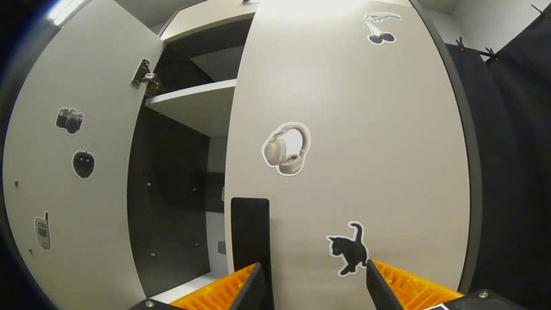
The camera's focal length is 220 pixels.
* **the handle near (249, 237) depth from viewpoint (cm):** 17
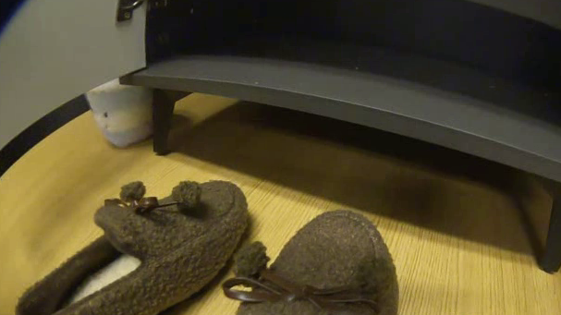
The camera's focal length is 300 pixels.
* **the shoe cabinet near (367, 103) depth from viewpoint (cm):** 18
